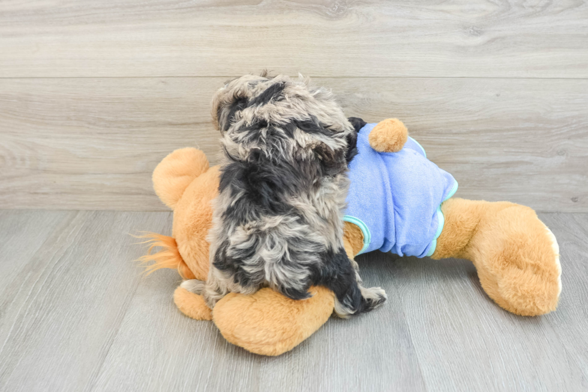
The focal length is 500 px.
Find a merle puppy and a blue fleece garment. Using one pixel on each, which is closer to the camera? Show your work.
Merle puppy: at (283, 194), depth: about 49.7 cm
Blue fleece garment: at (396, 198), depth: about 56.6 cm
Comparison: 49.7 < 56.6
Closer to the camera: merle puppy
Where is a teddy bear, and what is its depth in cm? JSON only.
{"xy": [444, 235], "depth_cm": 61.2}
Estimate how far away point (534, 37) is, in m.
0.657
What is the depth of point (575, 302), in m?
0.610
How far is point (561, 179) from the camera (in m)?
0.753
